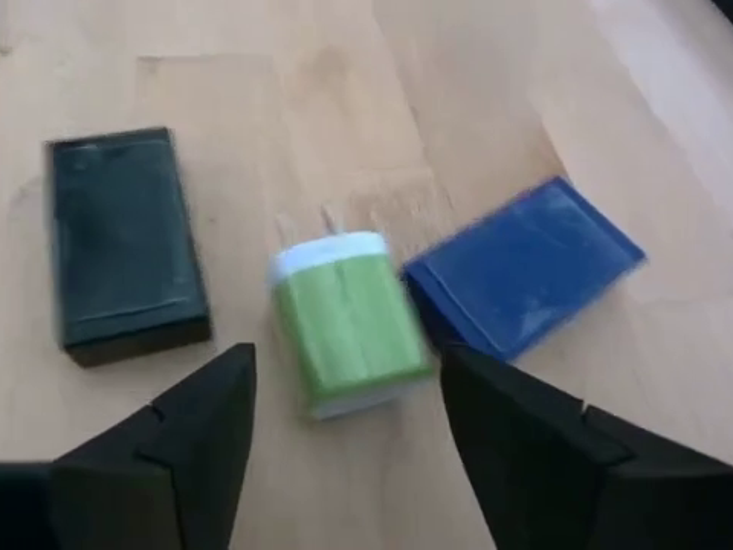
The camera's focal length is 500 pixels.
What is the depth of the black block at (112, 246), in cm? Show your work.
Real span: about 3.3 cm
Edges: (52, 257), (189, 234)
Apparent span = sqrt((189 - 52)^2 + (257 - 234)^2) = 139 px
Depth = focal length * real span / apparent span = 500 * 3.3 / 139 = 11.9 cm
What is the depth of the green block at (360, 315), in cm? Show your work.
Real span: about 2.7 cm
Edges: (290, 339), (407, 301)
Apparent span = sqrt((407 - 290)^2 + (339 - 301)^2) = 123 px
Depth = focal length * real span / apparent span = 500 * 2.7 / 123 = 11.0 cm
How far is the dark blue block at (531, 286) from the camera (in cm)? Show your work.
Real span: about 3.3 cm
Edges: (489, 215), (555, 326)
Apparent span = sqrt((555 - 489)^2 + (326 - 215)^2) = 129 px
Depth = focal length * real span / apparent span = 500 * 3.3 / 129 = 12.8 cm
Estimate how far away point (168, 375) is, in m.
0.121
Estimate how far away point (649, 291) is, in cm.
14.7
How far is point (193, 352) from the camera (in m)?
0.125
